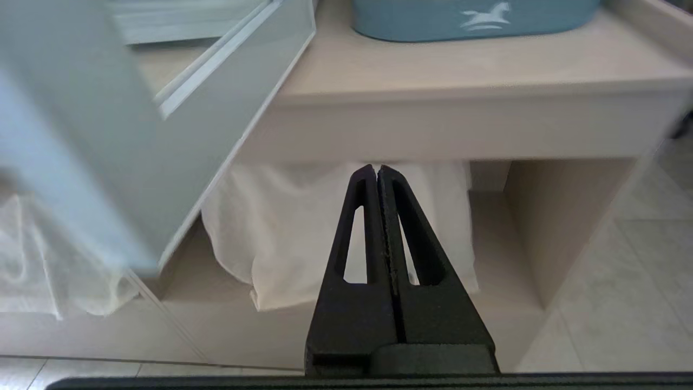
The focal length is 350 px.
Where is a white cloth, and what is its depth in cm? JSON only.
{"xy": [273, 203], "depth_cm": 66.1}
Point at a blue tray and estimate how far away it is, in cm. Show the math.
Location: (403, 20)
Edge pixels: (353, 20), (588, 20)
Apparent span = 588 - 353 = 235 px
True span ~ 30.2 cm
Depth = focal length * true span / apparent span = 350 * 30.2 / 235 = 45.0 cm
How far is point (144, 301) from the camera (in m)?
0.786
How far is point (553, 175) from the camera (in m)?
0.650
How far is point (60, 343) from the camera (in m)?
1.004
